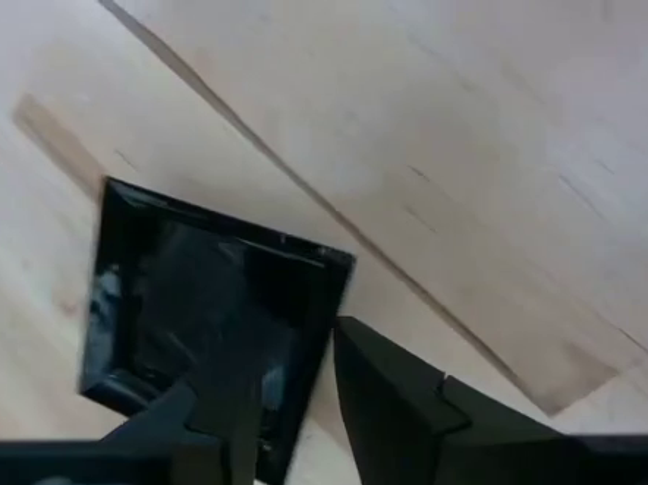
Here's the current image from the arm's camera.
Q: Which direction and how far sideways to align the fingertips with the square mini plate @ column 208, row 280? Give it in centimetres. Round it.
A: 2 cm left
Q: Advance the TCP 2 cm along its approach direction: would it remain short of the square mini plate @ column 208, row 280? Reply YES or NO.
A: NO
